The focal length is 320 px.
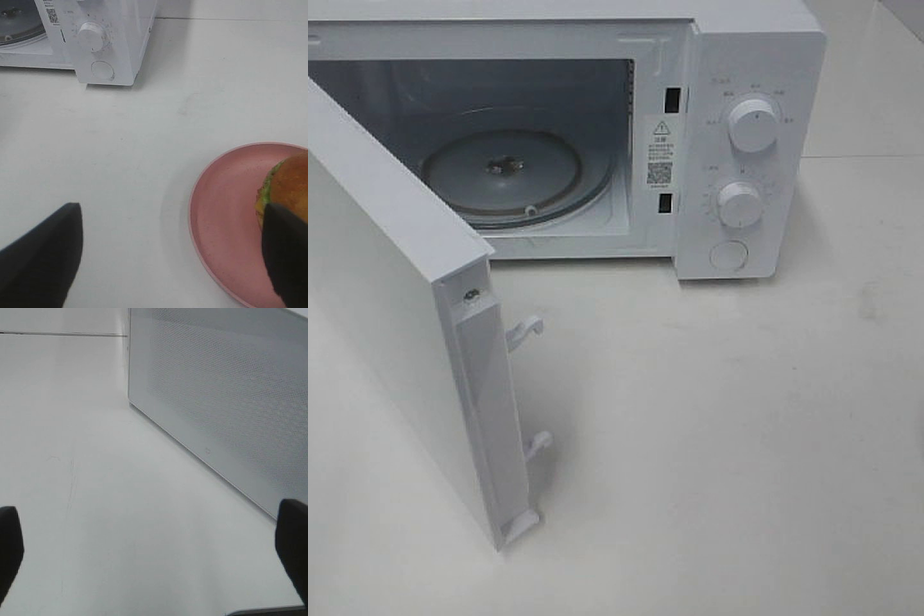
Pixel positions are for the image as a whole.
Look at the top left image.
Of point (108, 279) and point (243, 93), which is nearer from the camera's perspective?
point (108, 279)

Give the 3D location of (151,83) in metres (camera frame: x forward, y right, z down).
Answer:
(0.545, -0.004, -0.120)

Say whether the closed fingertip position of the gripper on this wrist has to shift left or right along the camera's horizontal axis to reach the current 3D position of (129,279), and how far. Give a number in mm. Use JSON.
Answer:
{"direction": "left", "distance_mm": 32}

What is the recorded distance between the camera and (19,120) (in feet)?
1.677

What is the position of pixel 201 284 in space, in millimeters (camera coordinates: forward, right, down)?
(330, 48, 132)

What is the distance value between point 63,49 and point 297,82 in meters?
0.377

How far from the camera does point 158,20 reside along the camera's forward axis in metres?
0.677

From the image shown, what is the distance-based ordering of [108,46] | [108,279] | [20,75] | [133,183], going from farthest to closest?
1. [20,75]
2. [108,46]
3. [133,183]
4. [108,279]

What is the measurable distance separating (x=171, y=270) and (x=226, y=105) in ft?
0.876

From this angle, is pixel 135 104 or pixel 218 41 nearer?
pixel 135 104

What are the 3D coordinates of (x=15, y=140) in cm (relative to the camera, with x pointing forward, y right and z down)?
(48.4, -20.1, -2.0)

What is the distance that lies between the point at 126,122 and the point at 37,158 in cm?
13.5

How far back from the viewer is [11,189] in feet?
1.403

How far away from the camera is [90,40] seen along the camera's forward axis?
1.469 feet

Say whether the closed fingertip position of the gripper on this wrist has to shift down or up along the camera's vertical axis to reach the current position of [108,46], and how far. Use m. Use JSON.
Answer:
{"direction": "up", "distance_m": 0.185}

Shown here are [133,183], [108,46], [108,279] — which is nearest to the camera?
[108,279]

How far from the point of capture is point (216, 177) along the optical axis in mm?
391

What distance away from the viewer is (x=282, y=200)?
0.293 metres

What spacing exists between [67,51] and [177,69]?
188 millimetres

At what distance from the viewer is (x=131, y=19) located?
0.472 meters

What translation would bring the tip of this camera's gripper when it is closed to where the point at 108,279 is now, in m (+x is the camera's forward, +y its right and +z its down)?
(0.222, -0.055, 0.103)

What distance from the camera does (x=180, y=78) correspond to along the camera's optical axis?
1.800 feet

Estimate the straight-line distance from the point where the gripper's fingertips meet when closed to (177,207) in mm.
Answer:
270

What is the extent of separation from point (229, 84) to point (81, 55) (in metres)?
0.240

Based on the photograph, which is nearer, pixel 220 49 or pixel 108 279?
pixel 108 279

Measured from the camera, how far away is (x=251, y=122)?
46.7 cm

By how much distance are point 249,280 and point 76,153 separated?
27.7 centimetres
